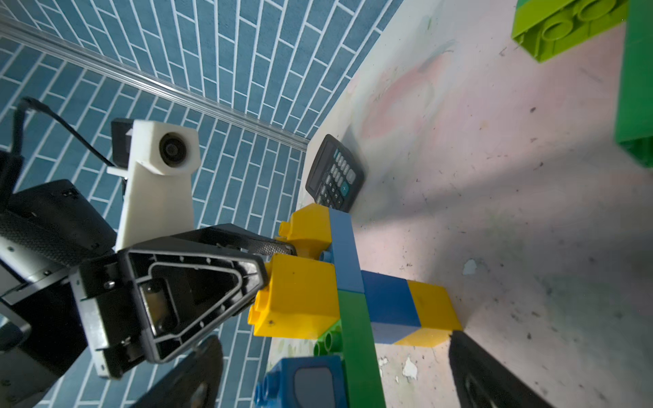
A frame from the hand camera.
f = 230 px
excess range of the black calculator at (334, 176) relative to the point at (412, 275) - 189 mm
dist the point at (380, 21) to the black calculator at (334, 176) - 303 mm
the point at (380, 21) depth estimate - 445 mm
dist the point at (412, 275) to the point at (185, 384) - 188 mm
